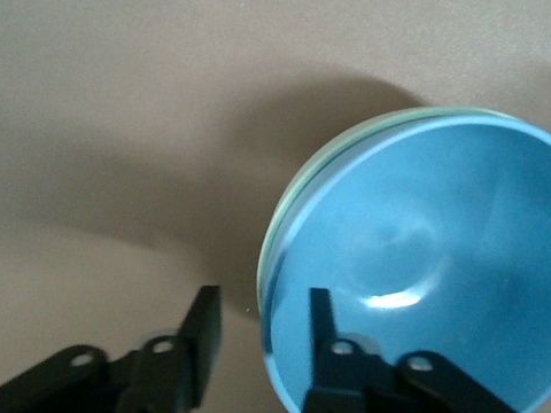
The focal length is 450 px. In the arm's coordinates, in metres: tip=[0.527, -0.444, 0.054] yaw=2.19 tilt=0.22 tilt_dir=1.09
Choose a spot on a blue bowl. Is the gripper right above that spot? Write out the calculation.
Blue bowl: at (449, 248)
Where the gripper would land: (263, 329)
Offset right in the image ≈ 0.084 m
Offset up in the image ≈ 0.011 m
Image right, in the arm's axes = (cos(yaw), sin(yaw)) = (cos(2.19), sin(2.19)) = (-0.580, 0.814)
Image up, in the arm's axes = (-sin(yaw), cos(yaw)) = (-0.814, -0.580)
Move = offset right × image right + offset up × image up = 0.084 × (-0.580, 0.814) + 0.011 × (-0.814, -0.580) = (-0.058, 0.062) m
New position = tip + move = (0.527, -0.444) + (-0.058, 0.062) = (0.469, -0.382) m
Distance to move = √((-0.058)² + 0.062²) = 0.085 m
Lined up (within 0.02 m)? 0.085 ≥ 0.02, so no
